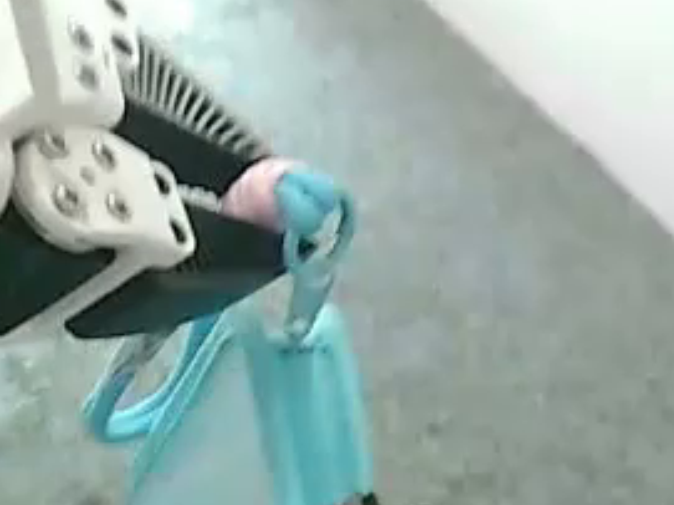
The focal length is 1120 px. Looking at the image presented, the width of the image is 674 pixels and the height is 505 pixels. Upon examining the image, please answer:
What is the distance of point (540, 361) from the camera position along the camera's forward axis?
495 millimetres

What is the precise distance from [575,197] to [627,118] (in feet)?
0.18

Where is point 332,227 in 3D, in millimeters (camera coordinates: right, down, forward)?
(-1, -6, 252)

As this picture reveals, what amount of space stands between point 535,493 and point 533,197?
0.628 feet

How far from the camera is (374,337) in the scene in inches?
18.76

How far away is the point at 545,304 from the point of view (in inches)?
20.64

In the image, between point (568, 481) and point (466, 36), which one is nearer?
point (568, 481)

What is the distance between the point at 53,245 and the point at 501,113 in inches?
18.38

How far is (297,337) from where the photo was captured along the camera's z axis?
0.27 m

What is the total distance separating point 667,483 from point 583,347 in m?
0.08

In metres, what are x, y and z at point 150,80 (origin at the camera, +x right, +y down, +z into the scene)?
(-0.038, -0.035, 0.240)

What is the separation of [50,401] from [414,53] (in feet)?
1.06

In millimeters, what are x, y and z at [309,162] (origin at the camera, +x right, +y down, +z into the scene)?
(-13, -43, 547)

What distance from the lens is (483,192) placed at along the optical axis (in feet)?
1.87

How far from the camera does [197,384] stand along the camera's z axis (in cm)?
31.0

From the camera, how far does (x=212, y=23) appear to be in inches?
23.93

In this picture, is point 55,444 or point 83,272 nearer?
point 83,272

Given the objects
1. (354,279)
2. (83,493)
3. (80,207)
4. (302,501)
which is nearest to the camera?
(80,207)

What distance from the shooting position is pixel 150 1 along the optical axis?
0.60 metres

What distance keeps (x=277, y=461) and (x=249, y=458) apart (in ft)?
0.04

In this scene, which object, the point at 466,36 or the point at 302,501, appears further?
the point at 466,36

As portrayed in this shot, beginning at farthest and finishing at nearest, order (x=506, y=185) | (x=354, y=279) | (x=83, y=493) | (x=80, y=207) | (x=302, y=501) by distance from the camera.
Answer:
(x=506, y=185) → (x=354, y=279) → (x=83, y=493) → (x=302, y=501) → (x=80, y=207)

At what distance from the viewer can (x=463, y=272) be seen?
0.52 m
